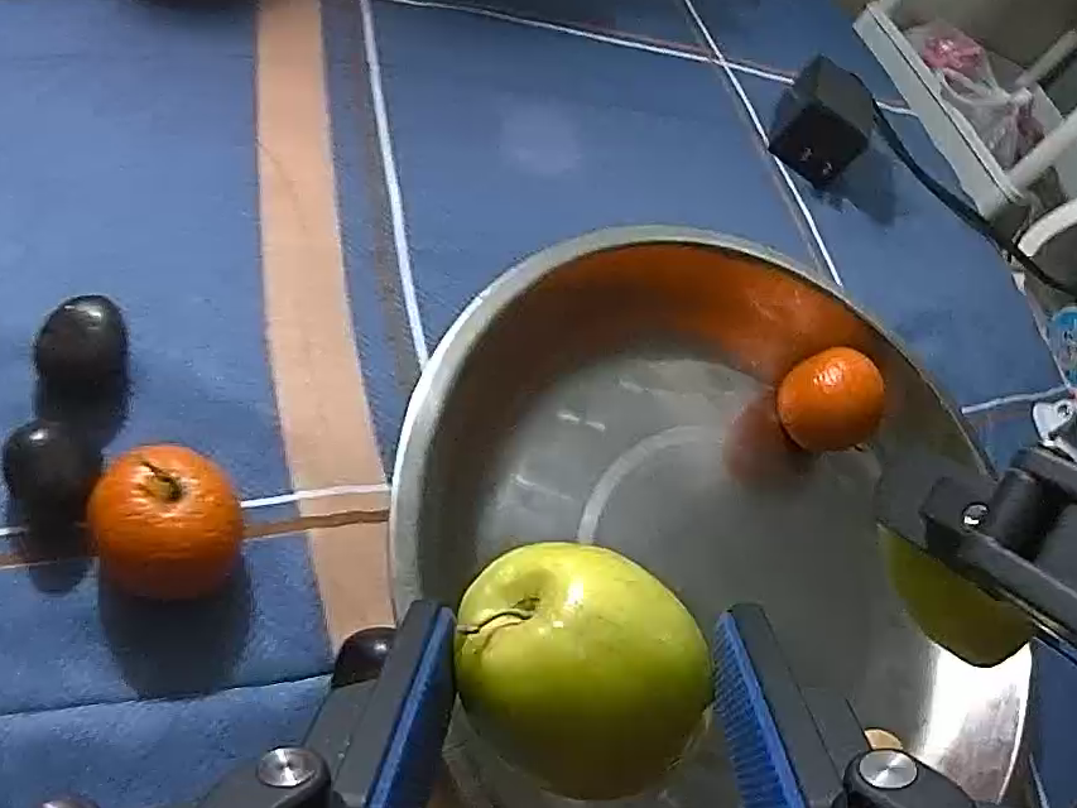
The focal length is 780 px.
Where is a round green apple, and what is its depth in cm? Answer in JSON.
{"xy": [580, 659], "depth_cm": 10.1}
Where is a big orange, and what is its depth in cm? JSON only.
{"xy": [159, 510], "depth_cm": 15.1}
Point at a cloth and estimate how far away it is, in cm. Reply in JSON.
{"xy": [159, 140], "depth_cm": 22.0}
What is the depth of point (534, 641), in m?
0.102
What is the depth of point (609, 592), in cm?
10.8
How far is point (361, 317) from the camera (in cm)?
22.5
